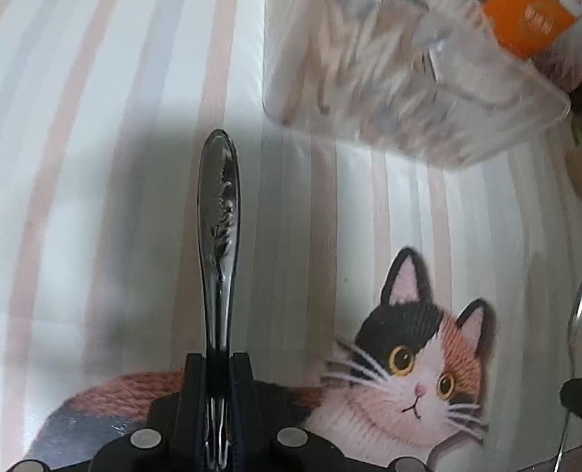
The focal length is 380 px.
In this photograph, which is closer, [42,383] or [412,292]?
[42,383]

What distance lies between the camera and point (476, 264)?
9.01 inches

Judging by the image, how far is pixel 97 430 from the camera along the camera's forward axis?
13.5 centimetres

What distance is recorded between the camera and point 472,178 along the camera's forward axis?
248mm

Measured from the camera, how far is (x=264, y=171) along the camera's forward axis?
0.636ft

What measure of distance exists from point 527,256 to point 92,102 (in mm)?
309

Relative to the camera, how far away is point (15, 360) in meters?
0.13

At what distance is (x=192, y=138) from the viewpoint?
186 mm

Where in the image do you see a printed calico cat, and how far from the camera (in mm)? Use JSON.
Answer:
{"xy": [416, 365], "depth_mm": 195}

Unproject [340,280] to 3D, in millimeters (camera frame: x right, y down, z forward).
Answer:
(25, 22, 192)

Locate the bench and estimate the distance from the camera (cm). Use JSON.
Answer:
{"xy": [24, 153], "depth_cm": 15.4}

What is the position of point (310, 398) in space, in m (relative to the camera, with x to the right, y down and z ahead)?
(0.012, 0.077, 0.171)

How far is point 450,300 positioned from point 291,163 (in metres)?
0.12

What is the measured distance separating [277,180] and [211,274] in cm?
8.6

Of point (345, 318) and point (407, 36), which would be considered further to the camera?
point (345, 318)

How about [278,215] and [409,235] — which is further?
[409,235]

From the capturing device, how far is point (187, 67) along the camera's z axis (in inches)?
7.75

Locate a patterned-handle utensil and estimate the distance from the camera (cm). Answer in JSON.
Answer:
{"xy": [221, 215], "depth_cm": 12.7}

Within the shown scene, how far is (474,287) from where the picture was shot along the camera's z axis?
8.82 inches

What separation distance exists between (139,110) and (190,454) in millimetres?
171
